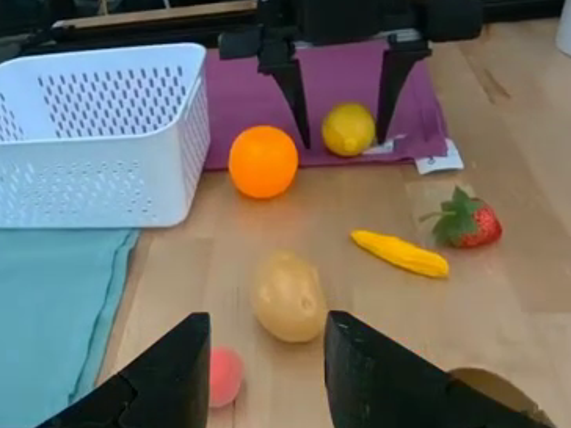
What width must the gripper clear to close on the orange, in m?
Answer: 0.052 m
